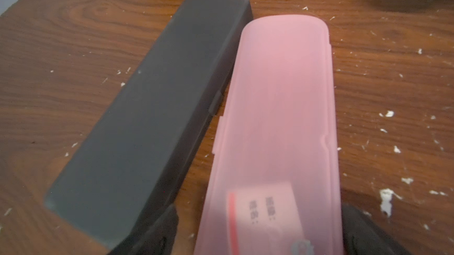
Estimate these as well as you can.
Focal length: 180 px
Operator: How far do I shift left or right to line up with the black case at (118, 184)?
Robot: 8.4cm left, roughly.
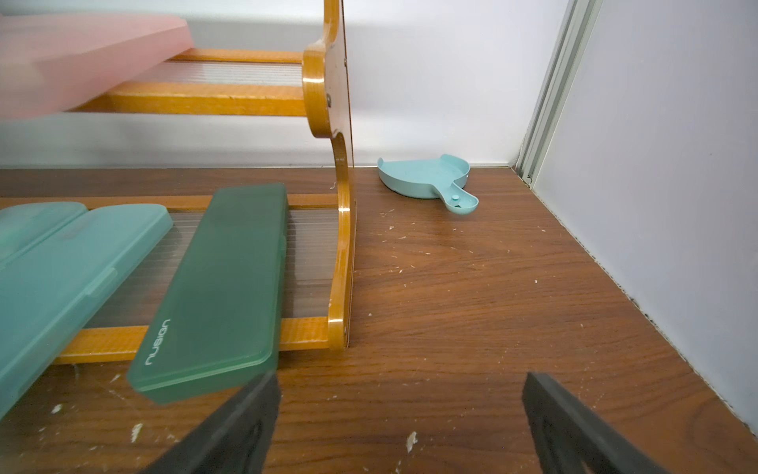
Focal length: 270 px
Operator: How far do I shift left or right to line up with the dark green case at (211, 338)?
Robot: 11.0cm left, roughly.
